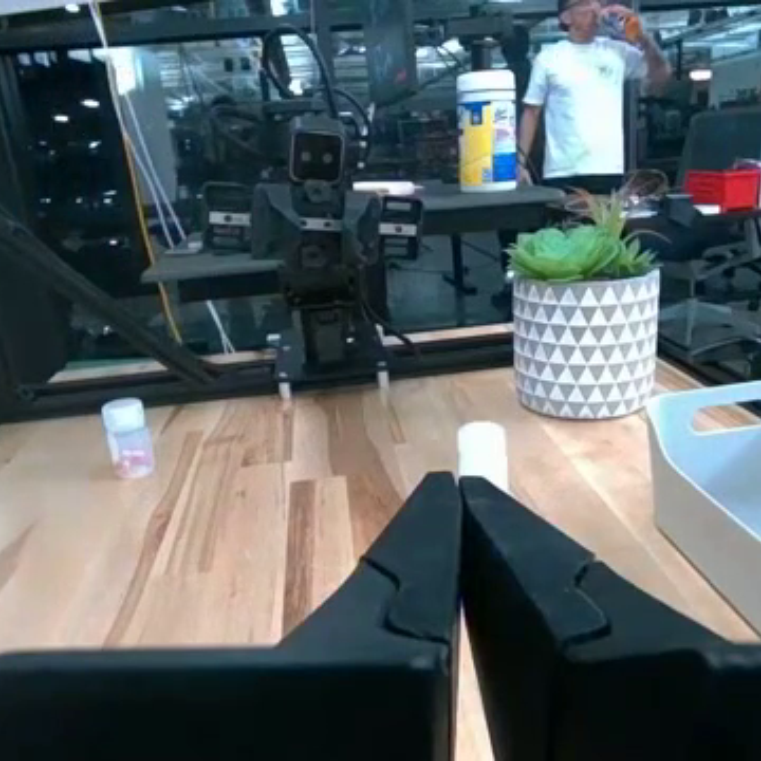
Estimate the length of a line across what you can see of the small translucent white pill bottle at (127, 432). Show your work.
True size ~ 6.7 cm
Edges: (121, 401), (137, 475)
Size in the image = sqrt((137 - 121)**2 + (475 - 401)**2) = 76 px
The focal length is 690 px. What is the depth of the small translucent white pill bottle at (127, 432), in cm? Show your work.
Distance = focal length * true size / size in the image = 690 * 6.7 / 76 = 60.8 cm
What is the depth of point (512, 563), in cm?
7.5
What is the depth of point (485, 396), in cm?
71.4
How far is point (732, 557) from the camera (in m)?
0.353
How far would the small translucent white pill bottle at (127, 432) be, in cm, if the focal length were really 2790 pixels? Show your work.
Distance = focal length * true size / size in the image = 2790 * 6.7 / 76 = 246.0 cm
